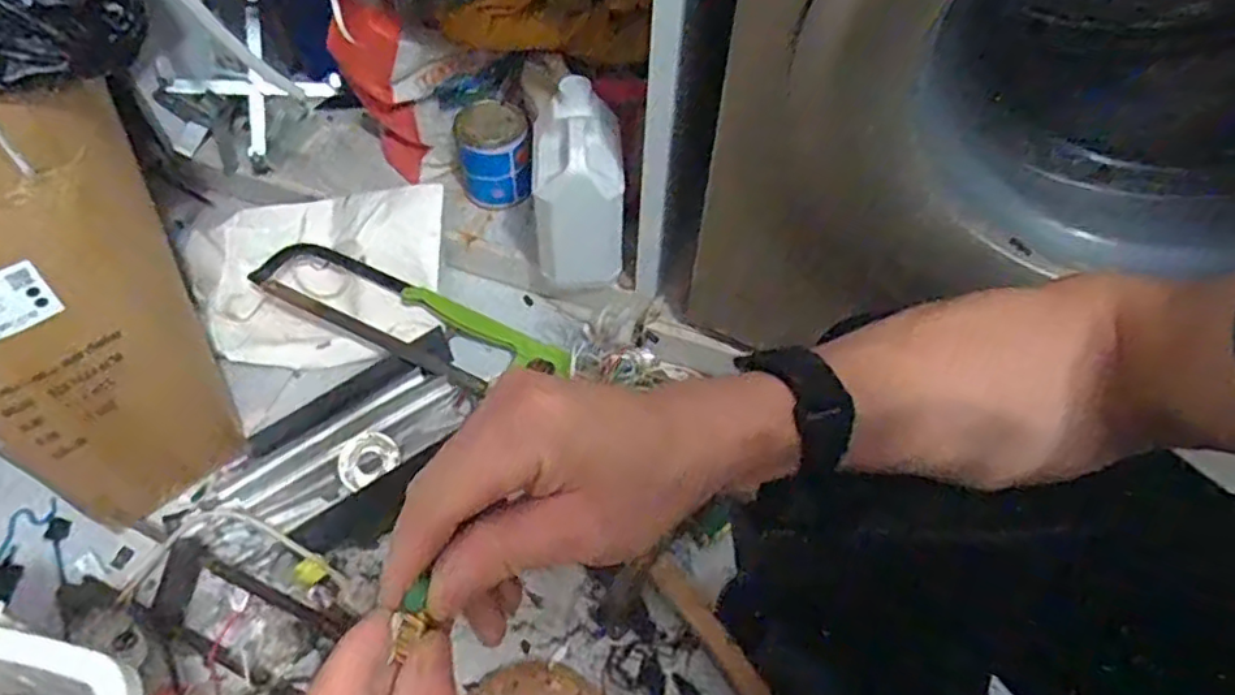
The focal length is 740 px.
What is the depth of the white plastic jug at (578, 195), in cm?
89.4
